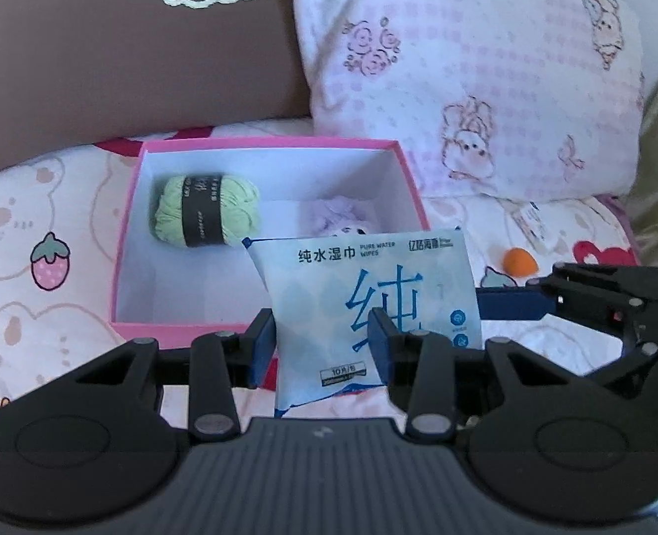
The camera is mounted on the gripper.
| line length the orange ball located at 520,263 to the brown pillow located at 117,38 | 24.2 inches |
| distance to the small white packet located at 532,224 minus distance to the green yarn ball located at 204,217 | 6.2 inches |
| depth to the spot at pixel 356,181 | 17.7 inches |
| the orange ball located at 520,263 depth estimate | 18.4 inches |
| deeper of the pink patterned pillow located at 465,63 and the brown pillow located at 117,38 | The pink patterned pillow |
